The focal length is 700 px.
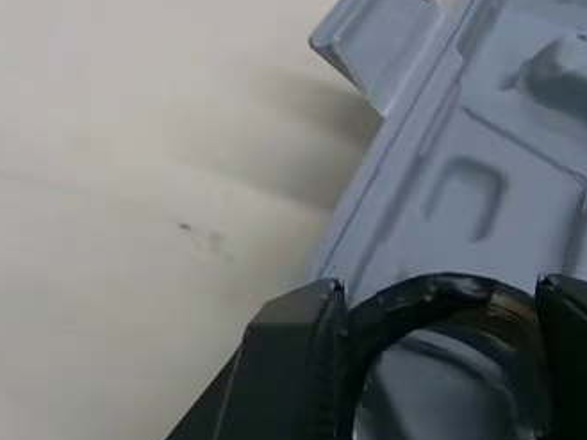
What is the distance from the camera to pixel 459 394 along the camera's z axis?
0.11m

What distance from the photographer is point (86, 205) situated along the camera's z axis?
0.495 feet

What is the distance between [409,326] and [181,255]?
52 mm

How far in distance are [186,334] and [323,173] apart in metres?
0.05

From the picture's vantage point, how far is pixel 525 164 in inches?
5.99

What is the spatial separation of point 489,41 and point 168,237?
9.8 cm

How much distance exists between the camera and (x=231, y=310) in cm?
13.5

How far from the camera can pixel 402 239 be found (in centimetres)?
13.2

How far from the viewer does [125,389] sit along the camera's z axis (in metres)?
0.12

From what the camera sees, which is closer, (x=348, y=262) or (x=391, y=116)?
(x=348, y=262)

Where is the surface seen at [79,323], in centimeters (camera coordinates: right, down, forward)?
(-3.9, 1.9, 13.3)

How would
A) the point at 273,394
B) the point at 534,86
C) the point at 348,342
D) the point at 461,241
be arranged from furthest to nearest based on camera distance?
the point at 534,86, the point at 461,241, the point at 348,342, the point at 273,394

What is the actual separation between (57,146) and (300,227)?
0.06 metres

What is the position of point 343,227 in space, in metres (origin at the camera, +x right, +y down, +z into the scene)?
(0.009, 0.001, 0.122)

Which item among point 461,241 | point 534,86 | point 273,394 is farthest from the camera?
point 534,86

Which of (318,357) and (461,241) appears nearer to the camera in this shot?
(318,357)

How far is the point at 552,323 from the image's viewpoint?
0.09 metres

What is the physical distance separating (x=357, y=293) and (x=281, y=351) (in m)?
0.05

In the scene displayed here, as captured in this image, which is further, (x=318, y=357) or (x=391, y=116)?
(x=391, y=116)

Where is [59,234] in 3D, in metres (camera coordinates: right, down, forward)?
(-0.046, 0.003, 0.146)

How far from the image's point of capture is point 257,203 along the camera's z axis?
0.498 ft

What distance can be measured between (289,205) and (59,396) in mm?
57

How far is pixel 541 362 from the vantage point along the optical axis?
107 millimetres
